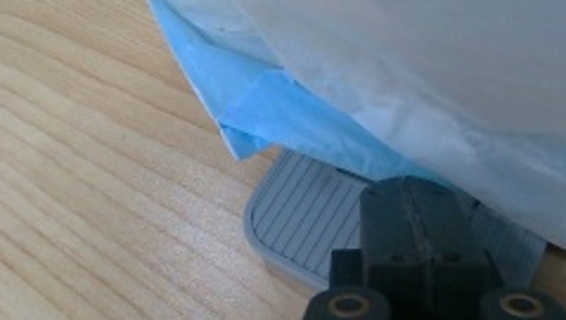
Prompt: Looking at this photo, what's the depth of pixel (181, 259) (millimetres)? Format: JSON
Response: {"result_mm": 139}

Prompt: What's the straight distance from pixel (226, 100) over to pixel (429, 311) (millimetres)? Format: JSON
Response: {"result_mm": 60}

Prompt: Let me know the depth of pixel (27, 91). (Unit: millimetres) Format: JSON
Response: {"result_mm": 200}

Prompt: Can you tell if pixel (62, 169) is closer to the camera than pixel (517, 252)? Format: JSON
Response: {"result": false}

